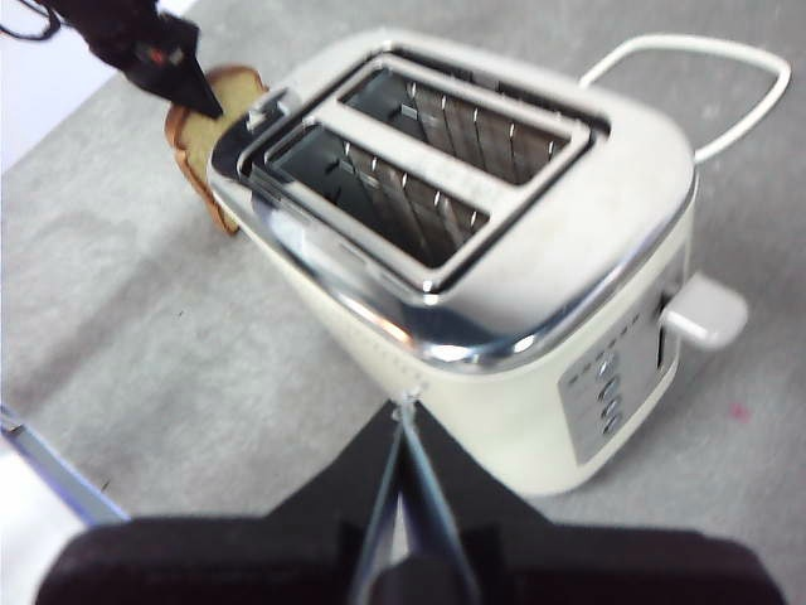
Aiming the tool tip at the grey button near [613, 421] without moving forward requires 10.3 cm to the right and 9.0 cm down.
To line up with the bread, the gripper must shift left.
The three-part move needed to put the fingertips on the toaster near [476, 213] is 2.8 cm to the right, 1.9 cm up and 12.5 cm forward.
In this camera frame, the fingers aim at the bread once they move up.
